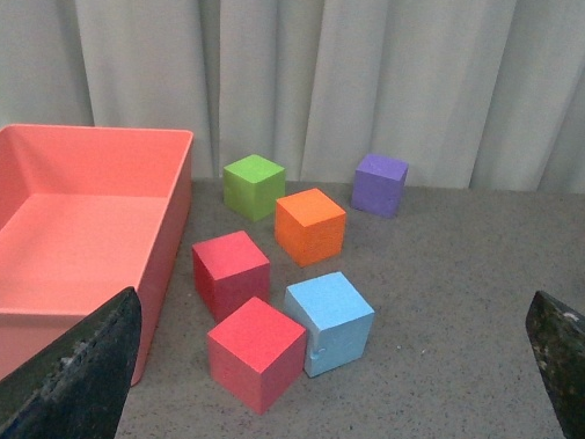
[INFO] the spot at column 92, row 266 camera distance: 20.5 in
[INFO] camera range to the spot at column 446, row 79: 24.9 in
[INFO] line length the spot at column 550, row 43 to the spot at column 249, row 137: 16.8 in
